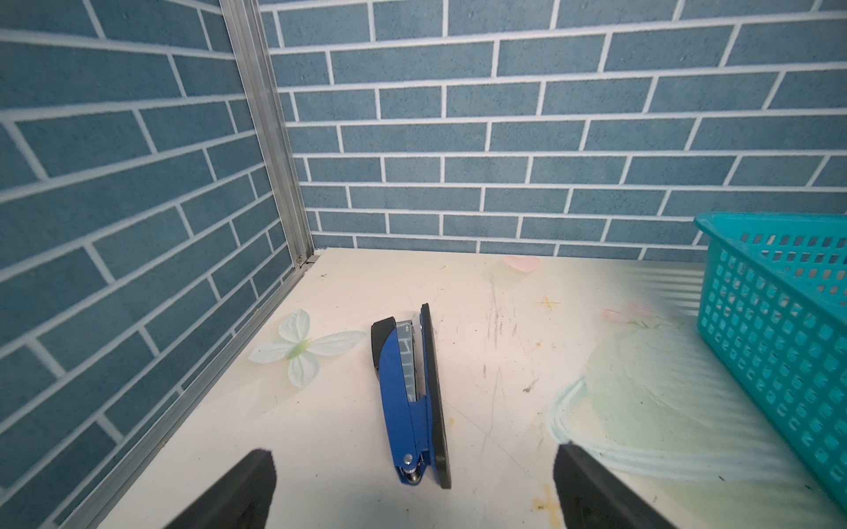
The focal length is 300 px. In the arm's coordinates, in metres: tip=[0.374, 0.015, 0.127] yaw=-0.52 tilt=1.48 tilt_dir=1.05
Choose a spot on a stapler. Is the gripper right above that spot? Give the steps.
Stapler: at (401, 340)
Going straight down, the gripper lands: below the image
Error right in the image ≈ -0.014 m
Error up in the image ≈ 0.155 m
Image right, in the arm's axes = (cos(yaw), sin(yaw)) = (cos(-0.52), sin(-0.52)) = (0.868, -0.497)
Image up, in the arm's axes = (-sin(yaw), cos(yaw)) = (0.497, 0.868)
Move = error right · image right + error up · image up = -0.014 · (0.868, -0.497) + 0.155 · (0.497, 0.868) = (0.065, 0.141) m
New position = tip + move = (0.374, 0.015) + (0.065, 0.141) = (0.439, 0.156) m
Length of the move = √(0.065² + 0.141²) = 0.155 m
Lined up (within 0.02 m)? 0.155 ≥ 0.02, so no
